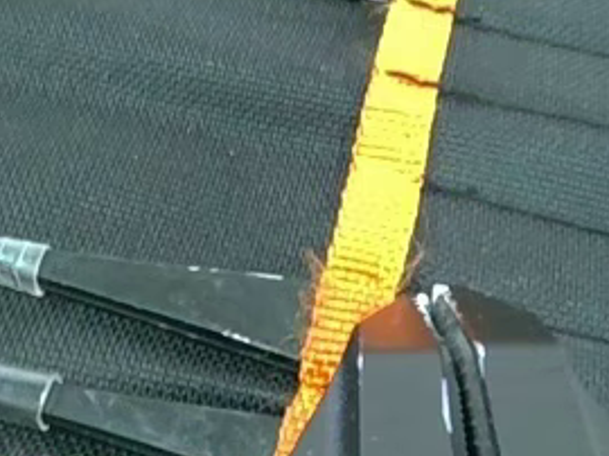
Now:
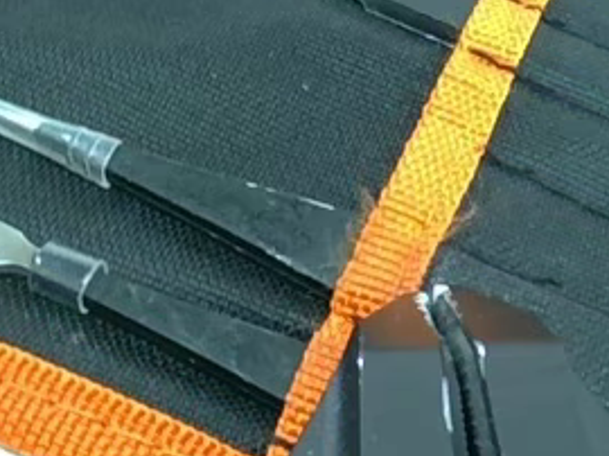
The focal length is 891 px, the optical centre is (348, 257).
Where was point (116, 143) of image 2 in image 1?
[43, 248]
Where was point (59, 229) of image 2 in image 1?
[1, 345]
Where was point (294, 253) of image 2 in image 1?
[251, 331]
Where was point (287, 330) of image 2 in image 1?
[257, 408]
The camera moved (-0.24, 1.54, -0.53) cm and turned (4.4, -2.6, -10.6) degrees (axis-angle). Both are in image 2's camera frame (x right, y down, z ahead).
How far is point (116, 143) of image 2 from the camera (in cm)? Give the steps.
Same point in image 1: (43, 248)
Lens distortion: small
With the camera's turn undone = (43, 248) rotated by (-4.4, 2.6, 10.6) degrees = (88, 264)
Shift in y = 264 - 143 = 121 px
Pixels from centre = 264 - 257 = 7 px
Depth = (focal length × move down - pixels from centre × move ahead) / shift = (891 × 1.54 - 7 × (-0.53)) / 121 = (1372.14 - (-3.71)) / 121 = 1375.85 / 121 = 11.4 cm
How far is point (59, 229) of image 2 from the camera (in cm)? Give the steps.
Same point in image 1: (1, 345)
Lens distortion: small
With the camera's turn undone = (1, 345) rotated by (-4.4, 2.6, 10.6) degrees = (28, 351)
Shift in y = 351 - 229 = 122 px
Pixels from centre = 351 - 257 = 94 px
Depth = (focal length × move down - pixels from centre × move ahead) / shift = (891 × 1.54 - 94 × (-0.53)) / 122 = (1372.14 - (-49.82)) / 122 = 1421.96 / 122 = 11.7 cm
